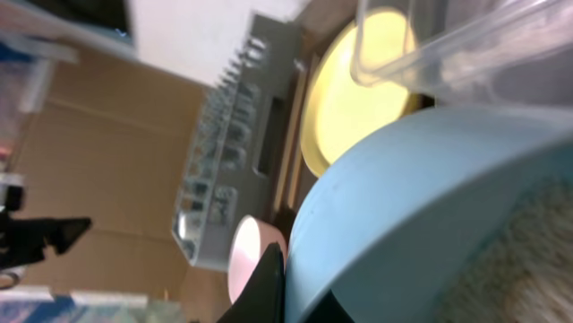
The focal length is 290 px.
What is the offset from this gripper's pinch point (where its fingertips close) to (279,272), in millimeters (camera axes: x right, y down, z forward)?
(-1, -6, -20)

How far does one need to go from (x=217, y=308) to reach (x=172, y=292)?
0.545 m

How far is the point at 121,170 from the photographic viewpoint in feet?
3.325

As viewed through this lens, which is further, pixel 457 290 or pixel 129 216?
pixel 129 216

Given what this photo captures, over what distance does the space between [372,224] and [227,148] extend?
0.455 m

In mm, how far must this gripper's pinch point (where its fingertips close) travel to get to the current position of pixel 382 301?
45

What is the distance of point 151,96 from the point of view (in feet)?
3.507

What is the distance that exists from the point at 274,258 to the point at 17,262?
523 mm

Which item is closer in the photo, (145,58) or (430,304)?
(430,304)

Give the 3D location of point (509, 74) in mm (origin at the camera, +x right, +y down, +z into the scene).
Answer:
(121, -46, 154)

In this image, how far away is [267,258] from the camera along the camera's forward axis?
8.1 centimetres

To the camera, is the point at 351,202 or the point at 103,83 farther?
the point at 103,83

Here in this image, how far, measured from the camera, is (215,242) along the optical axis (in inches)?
18.39

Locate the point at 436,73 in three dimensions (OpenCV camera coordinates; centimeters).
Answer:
(7.6, -4.3, 14.4)

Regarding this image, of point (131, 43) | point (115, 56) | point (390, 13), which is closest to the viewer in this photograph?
point (390, 13)

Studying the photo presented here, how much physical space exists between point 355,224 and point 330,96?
0.336 meters

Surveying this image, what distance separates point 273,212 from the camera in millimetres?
460

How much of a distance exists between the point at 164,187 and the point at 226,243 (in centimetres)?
68.7

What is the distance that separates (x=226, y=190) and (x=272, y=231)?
128mm

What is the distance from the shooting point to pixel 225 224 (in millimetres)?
477

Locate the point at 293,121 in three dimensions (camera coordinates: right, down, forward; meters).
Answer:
(0.016, -0.064, 0.484)

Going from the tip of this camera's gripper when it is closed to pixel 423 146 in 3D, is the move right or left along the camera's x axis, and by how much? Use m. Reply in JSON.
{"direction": "right", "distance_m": 0.030}

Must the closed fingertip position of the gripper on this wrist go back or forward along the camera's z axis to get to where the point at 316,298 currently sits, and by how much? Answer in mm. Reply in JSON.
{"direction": "back", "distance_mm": 35}

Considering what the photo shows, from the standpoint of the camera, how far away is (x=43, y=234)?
46.0 centimetres

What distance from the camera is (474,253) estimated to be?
4.33 inches

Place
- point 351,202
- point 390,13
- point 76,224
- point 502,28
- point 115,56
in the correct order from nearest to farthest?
point 351,202
point 502,28
point 390,13
point 76,224
point 115,56

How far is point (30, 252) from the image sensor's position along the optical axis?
0.441 meters
